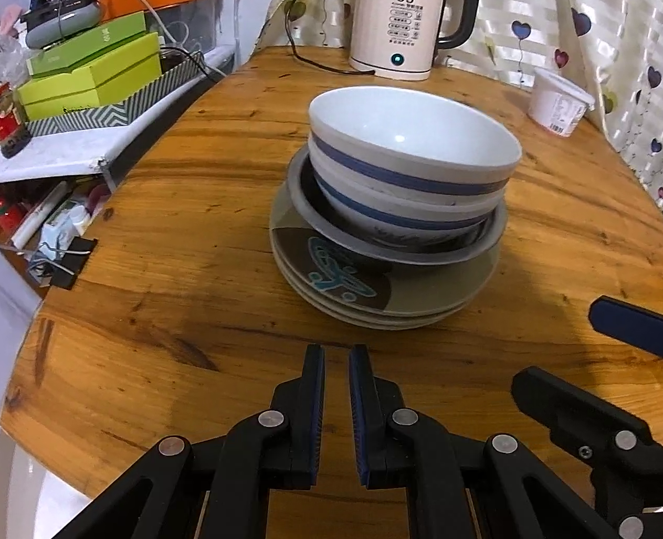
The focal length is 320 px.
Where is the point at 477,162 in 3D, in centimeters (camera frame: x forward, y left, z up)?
(16.8, -8.5, 6.3)

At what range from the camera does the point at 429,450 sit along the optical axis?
0.065 m

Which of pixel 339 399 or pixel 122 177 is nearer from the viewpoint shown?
pixel 339 399

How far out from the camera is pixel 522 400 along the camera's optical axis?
92 millimetres

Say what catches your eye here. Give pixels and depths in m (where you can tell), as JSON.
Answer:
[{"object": "round wooden table", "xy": [177, 247], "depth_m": 0.218}, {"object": "electric kettle", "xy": [403, 21], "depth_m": 0.371}, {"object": "grey bowl", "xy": [388, 244]}, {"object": "white tub", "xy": [558, 103], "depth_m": 0.359}]

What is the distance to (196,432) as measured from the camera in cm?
14.5

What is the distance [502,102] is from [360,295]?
0.514 meters

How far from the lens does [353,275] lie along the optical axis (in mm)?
173

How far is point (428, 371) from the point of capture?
0.173 metres

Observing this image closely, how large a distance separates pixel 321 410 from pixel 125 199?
0.271 meters

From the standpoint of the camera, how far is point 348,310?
0.539ft

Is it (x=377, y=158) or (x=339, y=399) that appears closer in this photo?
(x=377, y=158)

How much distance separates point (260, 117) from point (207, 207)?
0.158 m

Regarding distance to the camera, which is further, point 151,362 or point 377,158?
point 151,362

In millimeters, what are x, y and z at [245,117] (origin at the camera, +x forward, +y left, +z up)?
(338, 100, 177)

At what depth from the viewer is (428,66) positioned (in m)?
0.452

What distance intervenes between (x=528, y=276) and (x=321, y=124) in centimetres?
19.5

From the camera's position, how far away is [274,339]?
0.182 metres
